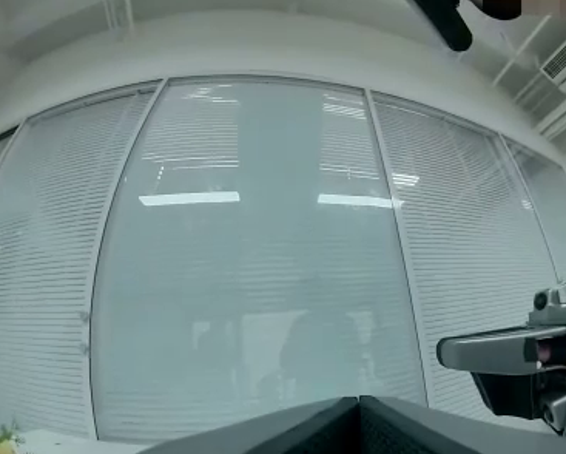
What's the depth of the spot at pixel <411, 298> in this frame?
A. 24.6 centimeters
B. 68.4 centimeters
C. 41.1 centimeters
B
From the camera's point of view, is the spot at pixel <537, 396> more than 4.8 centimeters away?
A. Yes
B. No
A
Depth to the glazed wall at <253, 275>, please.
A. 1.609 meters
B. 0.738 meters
B
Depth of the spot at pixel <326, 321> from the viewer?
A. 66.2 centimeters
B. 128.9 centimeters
A
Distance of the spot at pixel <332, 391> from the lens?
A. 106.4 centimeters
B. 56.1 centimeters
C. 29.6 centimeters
B
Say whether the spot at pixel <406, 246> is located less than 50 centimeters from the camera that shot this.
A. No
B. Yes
A
